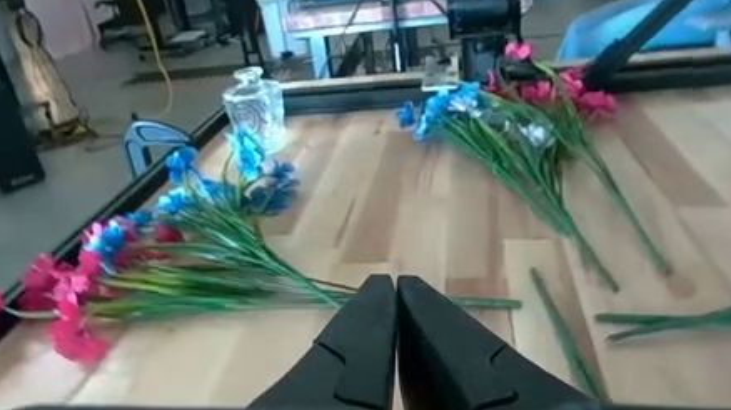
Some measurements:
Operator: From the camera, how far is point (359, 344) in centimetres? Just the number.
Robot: 7.4
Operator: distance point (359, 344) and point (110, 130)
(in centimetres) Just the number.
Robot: 402.5
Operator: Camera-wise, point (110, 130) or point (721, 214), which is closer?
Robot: point (721, 214)
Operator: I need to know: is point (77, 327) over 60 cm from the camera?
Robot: no
